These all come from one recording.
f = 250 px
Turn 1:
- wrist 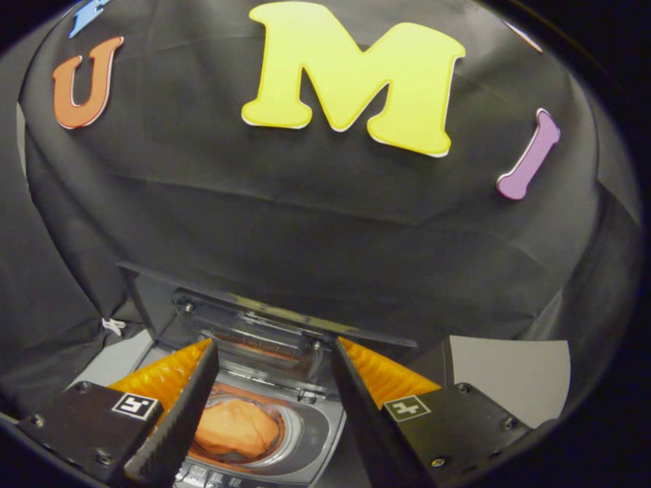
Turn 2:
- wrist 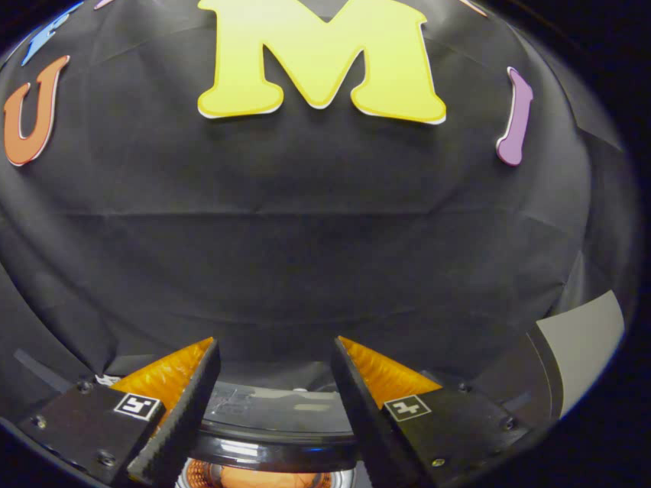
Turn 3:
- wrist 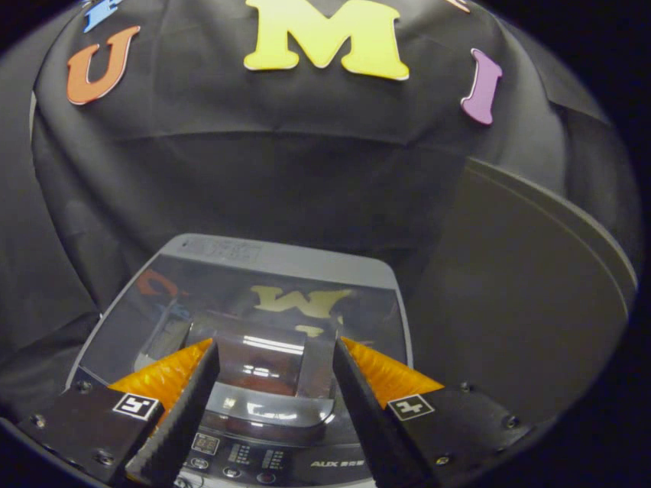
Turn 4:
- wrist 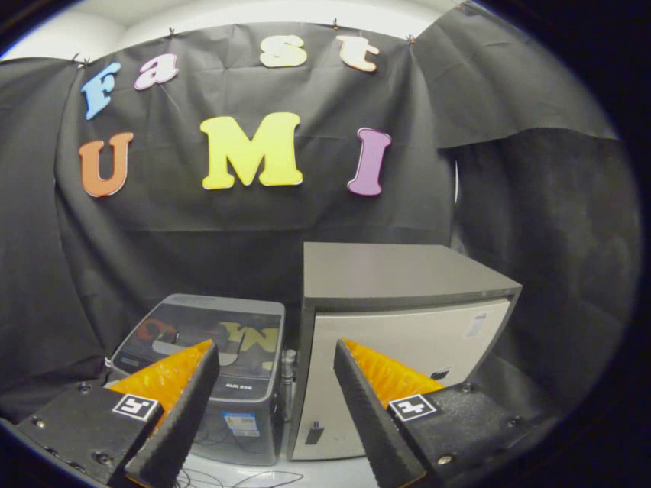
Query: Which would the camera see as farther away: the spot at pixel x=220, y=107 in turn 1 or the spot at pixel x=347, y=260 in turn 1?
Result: It would be the spot at pixel x=347, y=260 in turn 1.
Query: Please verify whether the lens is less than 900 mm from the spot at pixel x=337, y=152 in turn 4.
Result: yes
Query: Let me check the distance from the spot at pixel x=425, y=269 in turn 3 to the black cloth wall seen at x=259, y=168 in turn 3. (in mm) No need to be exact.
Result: Straight line: 382 mm.
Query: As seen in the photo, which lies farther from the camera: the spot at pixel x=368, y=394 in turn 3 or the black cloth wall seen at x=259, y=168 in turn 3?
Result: The black cloth wall seen at x=259, y=168 in turn 3 is further away.
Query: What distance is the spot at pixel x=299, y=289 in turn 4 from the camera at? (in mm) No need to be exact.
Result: Maybe 698 mm.
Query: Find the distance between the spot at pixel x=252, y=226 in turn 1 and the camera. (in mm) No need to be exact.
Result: 532 mm.
